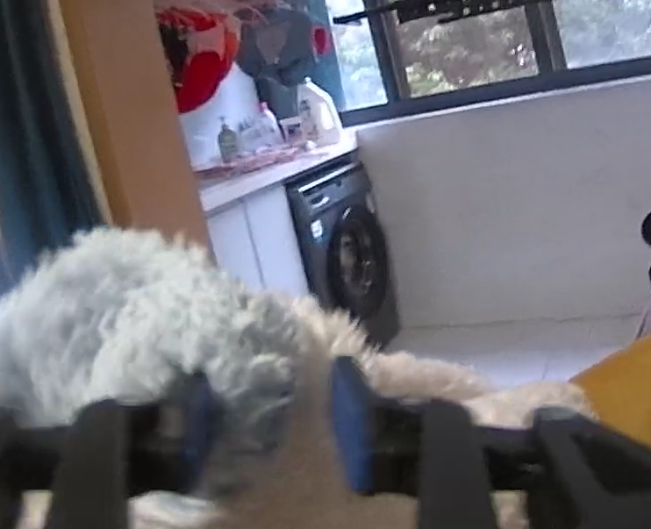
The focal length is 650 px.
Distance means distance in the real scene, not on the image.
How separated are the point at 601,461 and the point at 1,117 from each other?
1855mm

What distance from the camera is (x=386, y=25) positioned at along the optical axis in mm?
2806

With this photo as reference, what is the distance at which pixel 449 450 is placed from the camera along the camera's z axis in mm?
85

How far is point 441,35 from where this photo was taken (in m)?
2.703

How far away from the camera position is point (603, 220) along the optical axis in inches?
99.49

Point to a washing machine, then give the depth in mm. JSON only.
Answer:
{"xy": [349, 250], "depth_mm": 2712}

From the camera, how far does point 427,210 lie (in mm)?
2889

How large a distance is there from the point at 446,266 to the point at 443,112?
2.249ft

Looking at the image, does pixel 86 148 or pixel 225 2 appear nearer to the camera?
pixel 86 148

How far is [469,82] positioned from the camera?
2.705 m

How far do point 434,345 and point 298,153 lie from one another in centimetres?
102.8

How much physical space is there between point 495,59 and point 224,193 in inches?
52.26

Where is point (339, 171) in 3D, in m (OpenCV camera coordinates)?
(0.059, -0.391, 2.739)

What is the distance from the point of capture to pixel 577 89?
7.973 feet

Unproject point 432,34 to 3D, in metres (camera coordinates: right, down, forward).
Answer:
(0.481, -0.998, 2.719)

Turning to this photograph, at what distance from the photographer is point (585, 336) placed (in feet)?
8.423

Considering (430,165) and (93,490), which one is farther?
(430,165)

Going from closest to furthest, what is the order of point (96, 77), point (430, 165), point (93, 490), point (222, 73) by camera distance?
1. point (93, 490)
2. point (96, 77)
3. point (222, 73)
4. point (430, 165)
